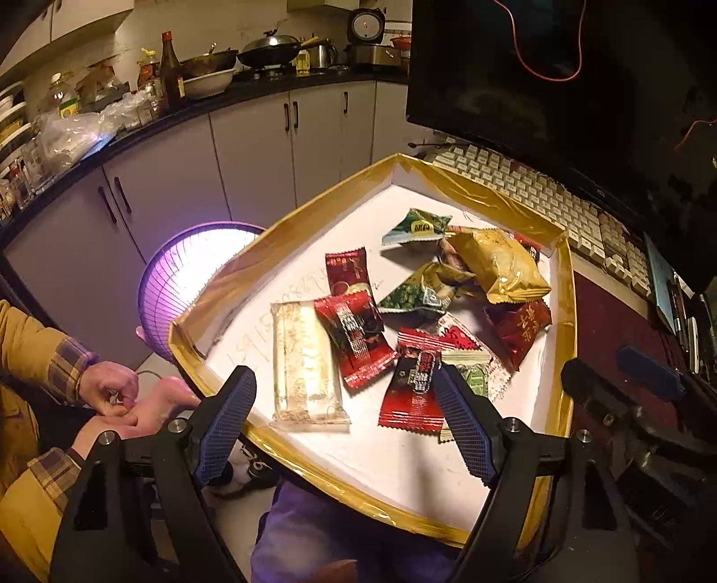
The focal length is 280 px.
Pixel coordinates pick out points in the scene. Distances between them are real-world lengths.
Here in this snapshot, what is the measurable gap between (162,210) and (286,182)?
1.894 feet

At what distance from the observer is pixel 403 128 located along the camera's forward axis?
1.378m

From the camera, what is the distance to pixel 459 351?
0.503 feet

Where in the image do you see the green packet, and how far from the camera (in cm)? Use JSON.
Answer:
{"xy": [414, 228], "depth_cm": 21.5}

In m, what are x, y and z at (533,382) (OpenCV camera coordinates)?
(0.137, 0.063, 0.162)

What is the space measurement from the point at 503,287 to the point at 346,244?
137 millimetres

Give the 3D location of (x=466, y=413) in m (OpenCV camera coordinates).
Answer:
(0.042, 0.041, 0.084)

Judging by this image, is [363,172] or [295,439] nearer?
[295,439]

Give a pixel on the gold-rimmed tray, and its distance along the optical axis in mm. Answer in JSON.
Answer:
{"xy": [556, 250], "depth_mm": 244}

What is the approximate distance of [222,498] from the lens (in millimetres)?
613

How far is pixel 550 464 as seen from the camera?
5.8 cm

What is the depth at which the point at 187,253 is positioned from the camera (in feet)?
1.549

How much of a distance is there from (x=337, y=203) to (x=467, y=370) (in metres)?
0.183

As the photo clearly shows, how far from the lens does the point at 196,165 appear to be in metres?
0.725

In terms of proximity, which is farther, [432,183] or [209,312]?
[432,183]

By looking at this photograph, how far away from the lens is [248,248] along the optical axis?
0.577 feet

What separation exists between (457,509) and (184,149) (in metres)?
0.969

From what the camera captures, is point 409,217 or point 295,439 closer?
point 295,439

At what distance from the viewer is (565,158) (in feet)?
0.944
